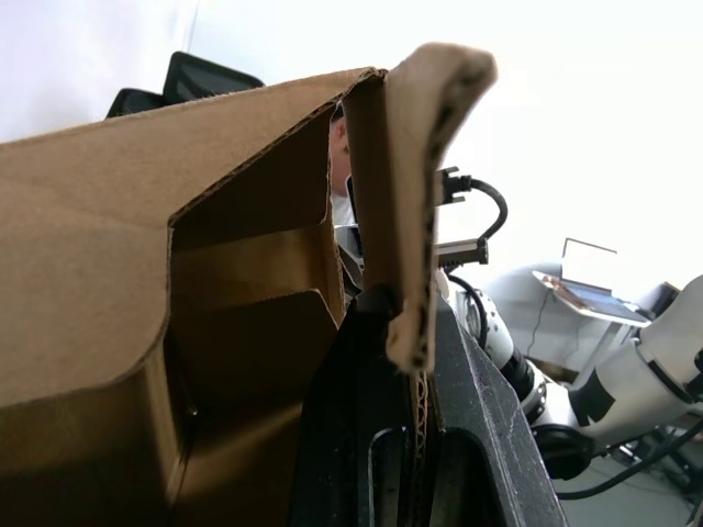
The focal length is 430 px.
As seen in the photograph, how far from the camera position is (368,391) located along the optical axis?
66 millimetres

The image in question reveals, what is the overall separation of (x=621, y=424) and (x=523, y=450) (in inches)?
13.83

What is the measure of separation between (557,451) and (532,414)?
3.9 centimetres

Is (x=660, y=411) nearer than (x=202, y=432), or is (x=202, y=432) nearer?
(x=202, y=432)

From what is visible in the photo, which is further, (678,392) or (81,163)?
(678,392)

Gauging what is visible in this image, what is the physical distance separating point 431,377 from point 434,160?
0.034 m

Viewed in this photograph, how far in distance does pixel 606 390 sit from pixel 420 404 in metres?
0.352

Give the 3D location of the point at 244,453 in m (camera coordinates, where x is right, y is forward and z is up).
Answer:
(-0.028, 0.114, -0.051)

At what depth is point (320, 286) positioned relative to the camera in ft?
0.529

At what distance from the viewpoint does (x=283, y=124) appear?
0.061 metres

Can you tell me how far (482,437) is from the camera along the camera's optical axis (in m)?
0.060

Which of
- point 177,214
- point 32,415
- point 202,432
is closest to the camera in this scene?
point 177,214

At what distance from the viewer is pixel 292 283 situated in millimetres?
155

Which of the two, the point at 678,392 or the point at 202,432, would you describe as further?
the point at 678,392

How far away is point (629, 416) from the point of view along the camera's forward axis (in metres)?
0.333

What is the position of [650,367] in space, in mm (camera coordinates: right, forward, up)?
(223, 319, -79)

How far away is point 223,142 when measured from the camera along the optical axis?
0.059 metres

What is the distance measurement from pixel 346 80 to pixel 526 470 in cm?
6.1

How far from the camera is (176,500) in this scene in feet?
0.332

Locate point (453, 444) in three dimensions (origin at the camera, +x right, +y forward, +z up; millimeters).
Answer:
(14, 60, -26)

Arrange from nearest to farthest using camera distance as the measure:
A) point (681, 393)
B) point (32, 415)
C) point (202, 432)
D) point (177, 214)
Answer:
point (177, 214) → point (32, 415) → point (202, 432) → point (681, 393)

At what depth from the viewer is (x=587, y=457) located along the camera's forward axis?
1.182 ft

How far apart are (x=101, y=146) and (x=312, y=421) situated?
4.9cm
